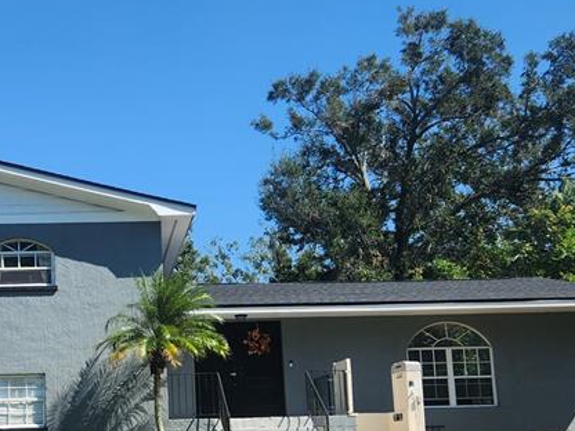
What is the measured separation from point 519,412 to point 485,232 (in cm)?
2149

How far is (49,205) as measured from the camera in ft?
50.0

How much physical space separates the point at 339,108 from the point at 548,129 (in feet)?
29.0

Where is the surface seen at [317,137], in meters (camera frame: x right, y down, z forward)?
(1.23, -3.47, 39.99)

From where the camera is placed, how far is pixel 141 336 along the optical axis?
1403cm

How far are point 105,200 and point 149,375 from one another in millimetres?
3283

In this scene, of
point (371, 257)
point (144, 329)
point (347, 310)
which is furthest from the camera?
point (371, 257)

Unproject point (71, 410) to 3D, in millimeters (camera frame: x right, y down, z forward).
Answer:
(-3813, 3458, 14367)

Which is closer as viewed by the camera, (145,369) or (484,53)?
(145,369)

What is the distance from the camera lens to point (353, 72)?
39.8 metres

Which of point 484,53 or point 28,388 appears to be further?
point 484,53

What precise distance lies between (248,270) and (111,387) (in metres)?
26.0

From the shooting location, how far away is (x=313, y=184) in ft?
127

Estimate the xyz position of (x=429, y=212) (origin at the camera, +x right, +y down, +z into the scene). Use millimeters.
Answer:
(6033, -38, 38692)

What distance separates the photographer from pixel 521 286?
1939cm

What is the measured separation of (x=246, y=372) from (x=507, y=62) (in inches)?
1011

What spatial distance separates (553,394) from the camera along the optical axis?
18017mm

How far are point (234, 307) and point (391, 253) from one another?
22301 millimetres

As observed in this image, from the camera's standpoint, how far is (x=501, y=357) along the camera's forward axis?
18.1 m

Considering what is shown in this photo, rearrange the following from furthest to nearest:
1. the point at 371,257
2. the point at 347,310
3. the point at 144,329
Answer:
the point at 371,257, the point at 347,310, the point at 144,329

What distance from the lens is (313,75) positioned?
40.1 m

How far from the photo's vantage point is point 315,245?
37774mm

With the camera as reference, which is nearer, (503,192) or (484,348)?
(484,348)
